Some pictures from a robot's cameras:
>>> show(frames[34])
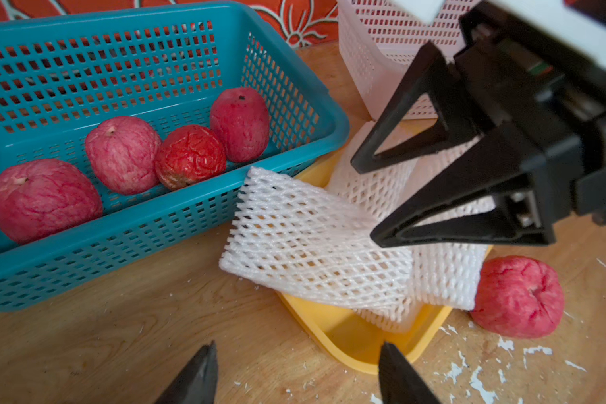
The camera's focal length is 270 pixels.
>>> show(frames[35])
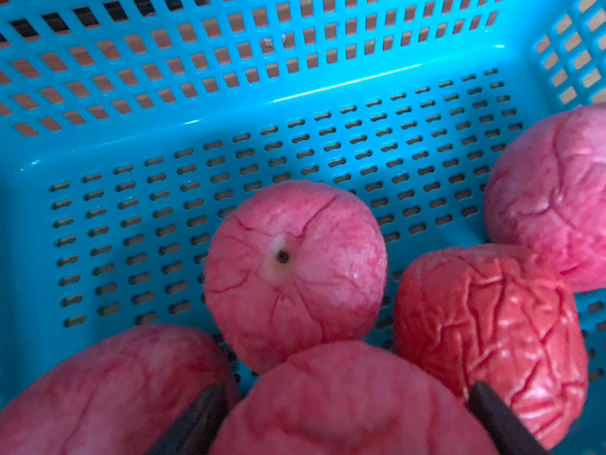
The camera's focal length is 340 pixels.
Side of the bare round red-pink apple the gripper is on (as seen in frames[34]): right
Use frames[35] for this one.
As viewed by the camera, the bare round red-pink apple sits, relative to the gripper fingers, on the right.
